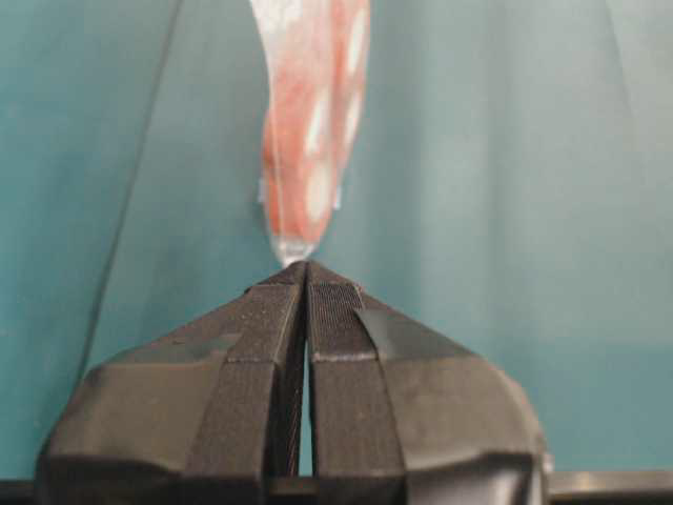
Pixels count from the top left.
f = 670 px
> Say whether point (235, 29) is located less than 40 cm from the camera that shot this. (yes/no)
no
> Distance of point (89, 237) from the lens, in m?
About 0.391 m.
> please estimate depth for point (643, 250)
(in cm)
Maybe 39.8 cm.
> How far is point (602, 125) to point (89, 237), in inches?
It comes to 13.4 in.
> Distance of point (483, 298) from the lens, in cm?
37.8 cm from the camera.
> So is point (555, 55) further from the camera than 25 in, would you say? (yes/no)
no
